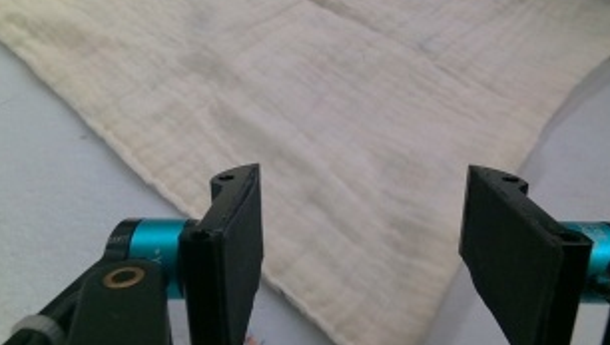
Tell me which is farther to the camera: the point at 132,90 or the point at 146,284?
the point at 132,90

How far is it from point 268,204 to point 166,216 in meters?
0.04

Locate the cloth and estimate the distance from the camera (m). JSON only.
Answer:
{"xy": [347, 68], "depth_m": 0.216}

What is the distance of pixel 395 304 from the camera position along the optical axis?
14.7cm

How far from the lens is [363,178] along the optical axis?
0.18 meters

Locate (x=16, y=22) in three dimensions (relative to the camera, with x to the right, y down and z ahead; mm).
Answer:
(-145, -75, 223)

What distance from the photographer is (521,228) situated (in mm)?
78

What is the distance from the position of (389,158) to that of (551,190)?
70mm

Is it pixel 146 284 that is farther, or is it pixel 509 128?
pixel 509 128

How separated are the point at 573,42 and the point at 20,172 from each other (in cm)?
28.2

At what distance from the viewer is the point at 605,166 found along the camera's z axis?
188 mm

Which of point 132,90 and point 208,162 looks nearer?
point 208,162

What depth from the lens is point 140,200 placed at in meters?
0.17

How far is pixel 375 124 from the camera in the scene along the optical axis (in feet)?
0.64

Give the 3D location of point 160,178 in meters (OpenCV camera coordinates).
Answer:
(-0.057, 0.002, 0.173)

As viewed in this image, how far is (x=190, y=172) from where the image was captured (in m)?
0.17

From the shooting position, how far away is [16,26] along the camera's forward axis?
0.22 m

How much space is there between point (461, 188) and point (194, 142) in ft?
0.37
